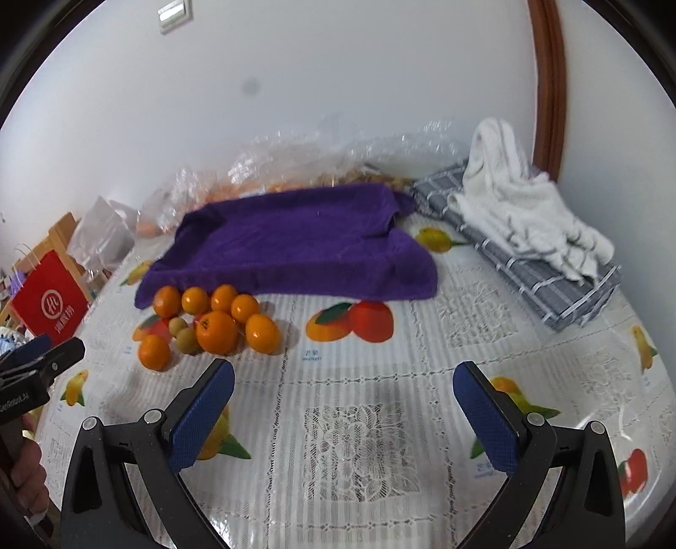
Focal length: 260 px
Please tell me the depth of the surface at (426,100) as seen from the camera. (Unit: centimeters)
40.0 cm
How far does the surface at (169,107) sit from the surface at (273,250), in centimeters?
47.1 cm
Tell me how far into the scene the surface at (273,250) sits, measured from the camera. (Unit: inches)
13.5 in
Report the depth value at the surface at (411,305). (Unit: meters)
0.253 m
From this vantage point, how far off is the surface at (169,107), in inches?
15.1 in
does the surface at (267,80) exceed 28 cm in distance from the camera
yep
